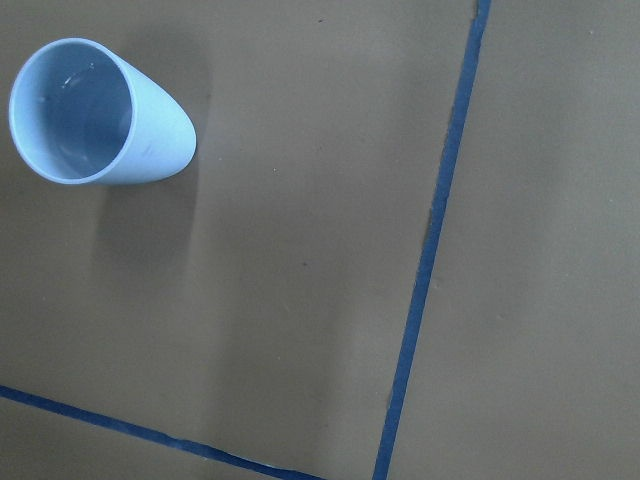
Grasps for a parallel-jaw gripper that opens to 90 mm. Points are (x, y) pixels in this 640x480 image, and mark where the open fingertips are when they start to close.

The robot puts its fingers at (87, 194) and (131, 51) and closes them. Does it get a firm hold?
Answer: Yes

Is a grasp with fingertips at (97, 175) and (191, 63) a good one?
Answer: No

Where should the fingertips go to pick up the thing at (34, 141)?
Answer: [[84, 193], [122, 48]]

